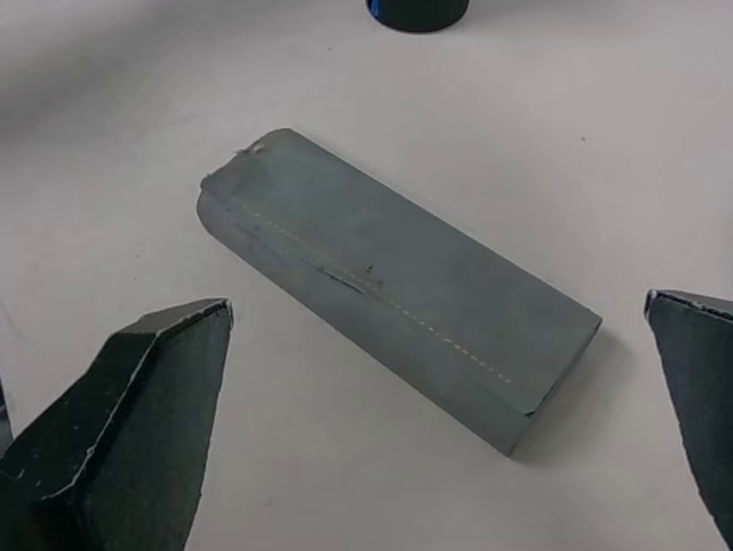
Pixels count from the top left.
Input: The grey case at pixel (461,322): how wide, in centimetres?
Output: About 5.5 centimetres.
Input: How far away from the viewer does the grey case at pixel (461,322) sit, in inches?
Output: About 8.4 inches.
